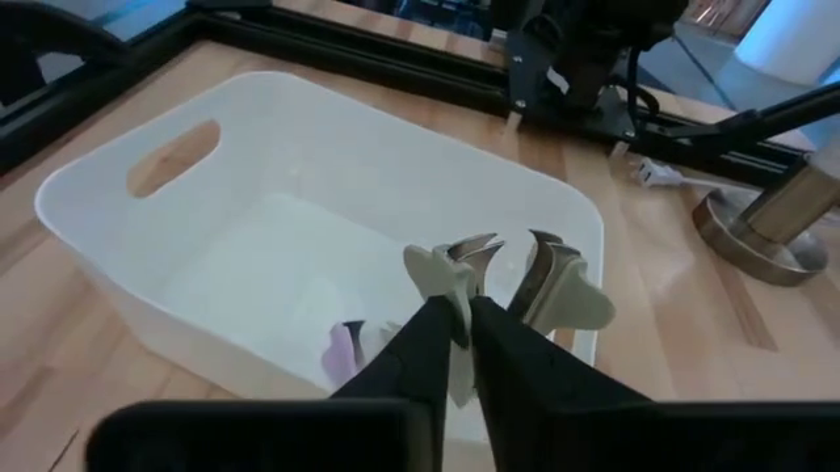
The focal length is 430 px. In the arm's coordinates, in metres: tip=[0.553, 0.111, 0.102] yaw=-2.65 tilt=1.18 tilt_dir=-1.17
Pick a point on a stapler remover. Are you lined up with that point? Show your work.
Stapler remover: pixel (558, 283)
Spot straight below the gripper: (399, 464)
Error right in the image ≈ 0.029 m
Error up in the image ≈ 0.014 m
Image right, in the arm's axes = (cos(yaw), sin(yaw)) = (cos(-2.65), sin(-2.65)) = (-0.882, -0.472)
Image up, in the arm's axes = (-sin(yaw), cos(yaw)) = (0.472, -0.882)
Move = error right * image right + error up * image up = 0.029 * (-0.882, -0.472) + 0.014 * (0.472, -0.882) = (-0.019, -0.026) m
Goal = tip + move = (0.553, 0.111) + (-0.019, -0.026) = (0.534, 0.085) m
Distance to move = sqrt((-0.019)^2 + (-0.026)^2) = 0.032 m
Lined up (within 0.02 m)? 0.032 >= 0.02, so no
